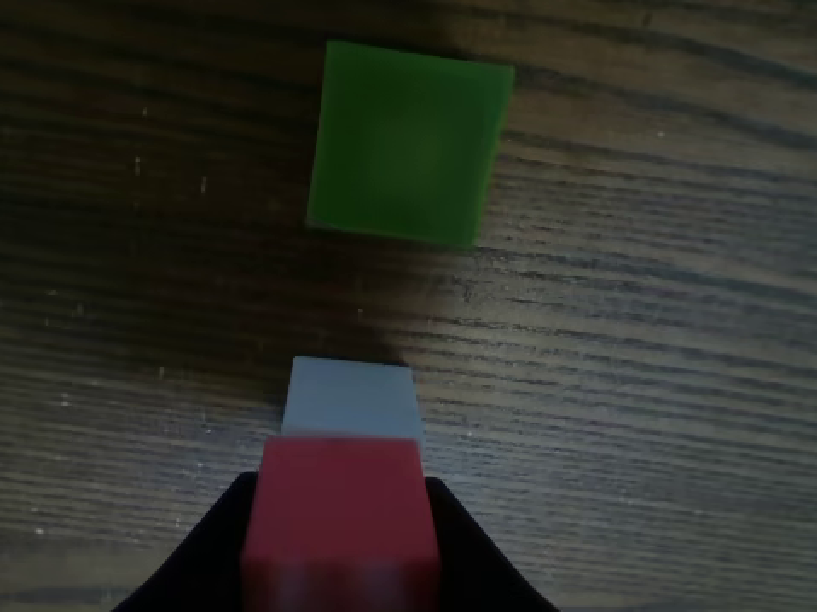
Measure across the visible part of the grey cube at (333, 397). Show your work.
Physical span ≈ 2.5 cm
Edge pixels: (287, 394), (417, 404)
Span in pixels = √((417 − 287)² + (404 − 394)²) = 130 px
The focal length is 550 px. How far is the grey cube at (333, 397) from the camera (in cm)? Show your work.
Distance from the camera = focal length × physical span ÷ span in pixels = 550 × 2.5 ÷ 130 = 10.6 cm
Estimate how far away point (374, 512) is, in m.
0.077
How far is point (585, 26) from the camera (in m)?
0.096
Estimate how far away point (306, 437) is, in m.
0.093
